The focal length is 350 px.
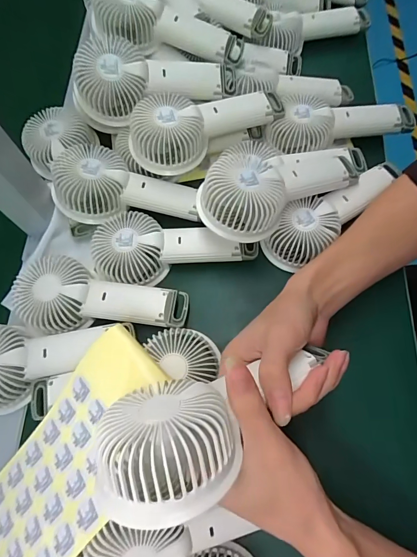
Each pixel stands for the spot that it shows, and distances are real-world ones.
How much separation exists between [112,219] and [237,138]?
0.598 feet

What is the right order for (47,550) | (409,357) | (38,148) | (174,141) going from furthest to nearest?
(38,148) → (174,141) → (409,357) → (47,550)

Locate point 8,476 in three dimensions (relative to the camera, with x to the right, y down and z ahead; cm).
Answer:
(-17.9, 17.8, 31.9)

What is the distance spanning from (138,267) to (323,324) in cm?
20.1

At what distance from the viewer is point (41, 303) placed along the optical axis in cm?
36.0

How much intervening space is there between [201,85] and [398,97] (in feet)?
4.376

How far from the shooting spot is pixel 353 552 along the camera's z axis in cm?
22.1

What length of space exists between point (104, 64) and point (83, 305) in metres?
0.260

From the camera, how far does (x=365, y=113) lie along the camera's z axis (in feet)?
1.406

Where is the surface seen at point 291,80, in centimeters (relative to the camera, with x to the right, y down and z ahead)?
(10.7, -25.6, 45.2)

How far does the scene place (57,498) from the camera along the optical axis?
11.31 inches

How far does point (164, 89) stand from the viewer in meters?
0.402

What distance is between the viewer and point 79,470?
0.289 metres

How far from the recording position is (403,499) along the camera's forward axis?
28.8 cm

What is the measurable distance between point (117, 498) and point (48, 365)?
196 millimetres

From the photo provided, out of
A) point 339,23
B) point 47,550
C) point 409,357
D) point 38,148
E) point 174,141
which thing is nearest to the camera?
point 47,550

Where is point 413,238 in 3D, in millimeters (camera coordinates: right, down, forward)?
(207, -41, 345)

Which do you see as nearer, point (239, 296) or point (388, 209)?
point (388, 209)

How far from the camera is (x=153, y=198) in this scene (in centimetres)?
40.3

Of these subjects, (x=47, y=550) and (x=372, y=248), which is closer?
(x=47, y=550)

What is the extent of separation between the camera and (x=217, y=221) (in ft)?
1.141

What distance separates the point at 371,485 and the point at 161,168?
0.378 m

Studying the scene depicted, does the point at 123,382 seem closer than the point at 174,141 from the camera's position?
Yes
